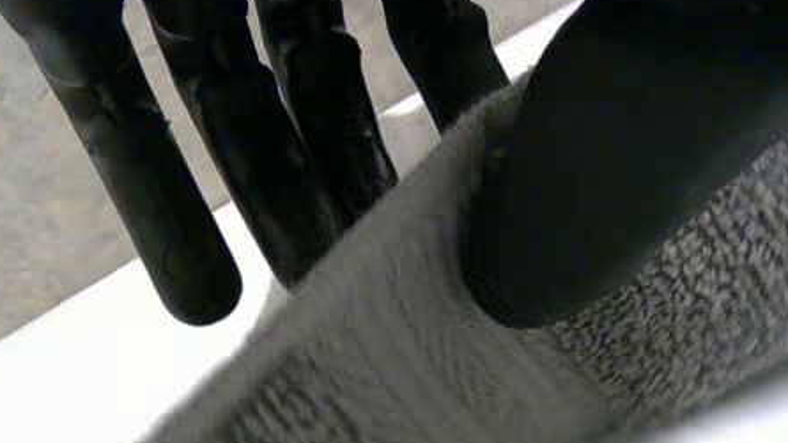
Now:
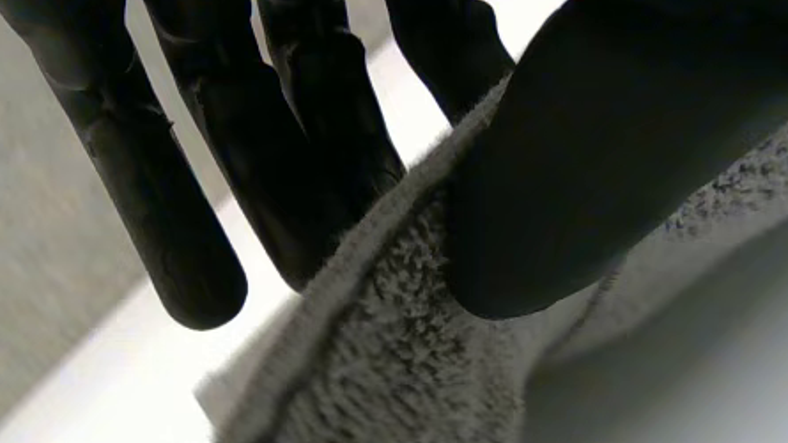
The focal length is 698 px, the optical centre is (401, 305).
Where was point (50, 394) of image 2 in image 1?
[7, 348]
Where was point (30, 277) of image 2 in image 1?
[26, 207]
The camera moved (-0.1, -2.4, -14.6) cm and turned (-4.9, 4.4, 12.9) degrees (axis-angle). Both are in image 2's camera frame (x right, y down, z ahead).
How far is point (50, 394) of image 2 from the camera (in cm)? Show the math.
In image 1: (7, 348)
Lens distortion: small
Without the rotation = (7, 348) rotated by (4.9, -4.4, -12.9) degrees = (-49, 386)
Parallax in x = -49 - 50 = -99 px
Pixels from centre = -49 - 401 = -450 px
Depth = (focal length × move right - pixels from centre × move ahead) / parallax = (698 × (-0.1) - (-450) × (-14.6)) / (-99) = (-69.8 - 6570) / (-99) = -6639.8 / (-99) = 67.1 cm
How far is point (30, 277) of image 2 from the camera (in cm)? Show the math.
In image 1: (26, 207)
Lens distortion: small
Without the rotation = (26, 207) rotated by (4.9, -4.4, -12.9) degrees = (-71, 238)
Parallax in x = -71 - 30 = -101 px
Pixels from centre = -71 - 401 = -472 px
Depth = (focal length × move right - pixels from centre × move ahead) / parallax = (698 × (-0.1) - (-472) × (-14.6)) / (-101) = (-69.8 - 6891.2) / (-101) = -6961 / (-101) = 68.9 cm
